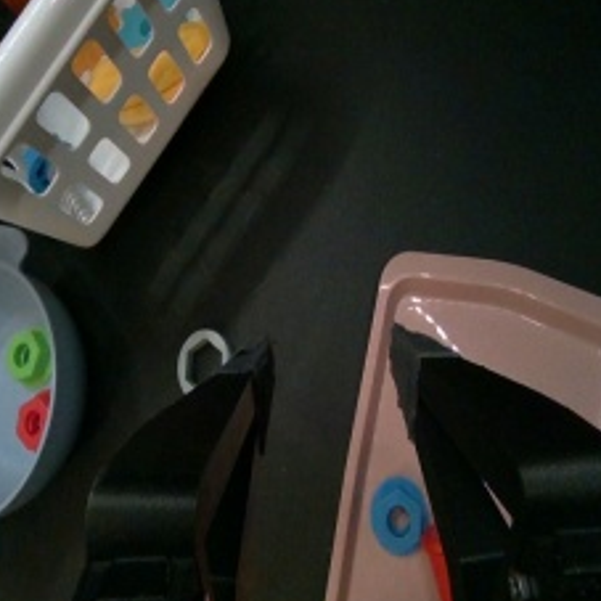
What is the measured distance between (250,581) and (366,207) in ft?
0.60

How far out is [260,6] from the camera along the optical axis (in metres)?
0.31

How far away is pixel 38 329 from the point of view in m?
0.29

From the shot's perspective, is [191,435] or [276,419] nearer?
[191,435]

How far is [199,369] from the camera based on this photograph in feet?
0.89

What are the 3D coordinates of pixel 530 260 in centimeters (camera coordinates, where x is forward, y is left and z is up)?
(23.9, -13.5, 1.7)

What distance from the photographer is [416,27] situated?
0.28 meters

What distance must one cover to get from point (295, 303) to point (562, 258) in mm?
159

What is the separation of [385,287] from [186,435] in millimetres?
179

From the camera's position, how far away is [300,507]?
0.24m

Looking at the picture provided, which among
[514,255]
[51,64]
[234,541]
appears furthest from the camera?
[514,255]

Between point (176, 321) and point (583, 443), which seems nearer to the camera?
point (583, 443)

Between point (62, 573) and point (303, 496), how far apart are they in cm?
16.3

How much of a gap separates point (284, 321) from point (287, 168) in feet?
0.26

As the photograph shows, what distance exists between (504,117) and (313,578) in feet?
0.78

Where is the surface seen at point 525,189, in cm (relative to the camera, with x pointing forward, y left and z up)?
(24.6, -13.6, 5.0)

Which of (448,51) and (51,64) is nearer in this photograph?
(51,64)

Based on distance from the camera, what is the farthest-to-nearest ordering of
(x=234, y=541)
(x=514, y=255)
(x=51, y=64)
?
(x=514, y=255), (x=51, y=64), (x=234, y=541)

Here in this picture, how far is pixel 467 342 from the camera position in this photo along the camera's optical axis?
0.780 feet

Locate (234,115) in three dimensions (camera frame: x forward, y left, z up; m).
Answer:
(0.299, 0.047, 0.100)

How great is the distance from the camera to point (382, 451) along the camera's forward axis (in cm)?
23.8

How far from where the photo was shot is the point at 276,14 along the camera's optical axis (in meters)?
0.31

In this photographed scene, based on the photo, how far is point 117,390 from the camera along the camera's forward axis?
28.2 cm
